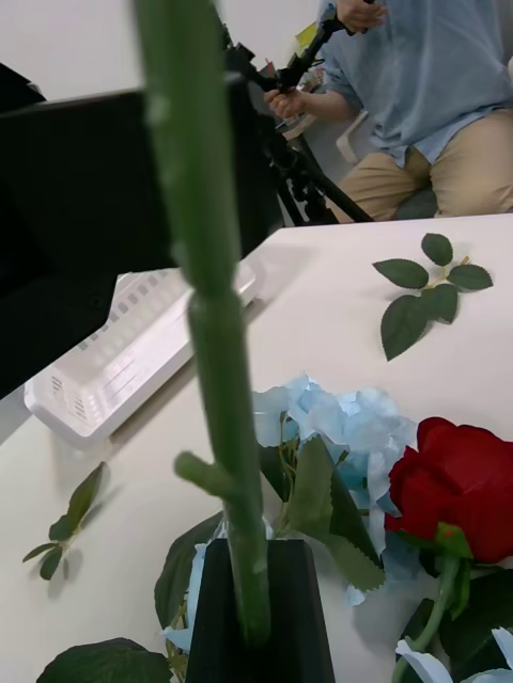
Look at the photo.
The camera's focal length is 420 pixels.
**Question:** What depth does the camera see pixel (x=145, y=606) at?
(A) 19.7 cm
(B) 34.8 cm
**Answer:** B

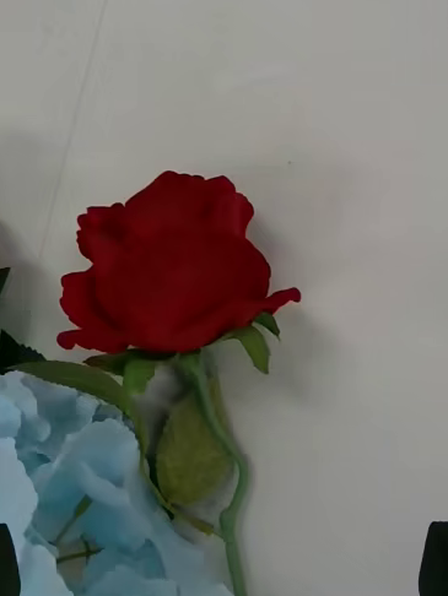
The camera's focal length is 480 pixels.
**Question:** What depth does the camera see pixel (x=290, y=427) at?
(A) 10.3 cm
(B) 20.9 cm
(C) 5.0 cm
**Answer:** B

